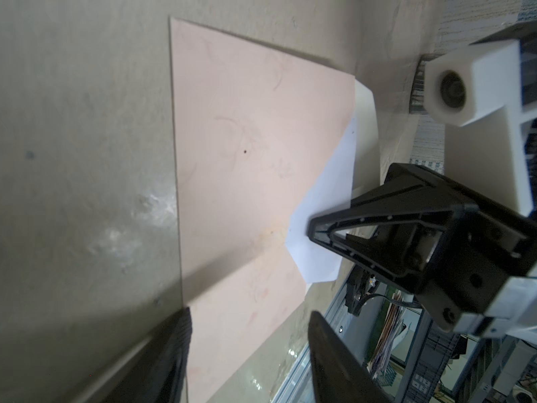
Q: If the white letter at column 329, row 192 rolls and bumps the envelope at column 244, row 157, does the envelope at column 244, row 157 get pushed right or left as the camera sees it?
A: left
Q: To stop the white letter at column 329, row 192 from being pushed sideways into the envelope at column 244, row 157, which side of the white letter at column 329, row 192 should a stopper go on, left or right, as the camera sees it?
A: left
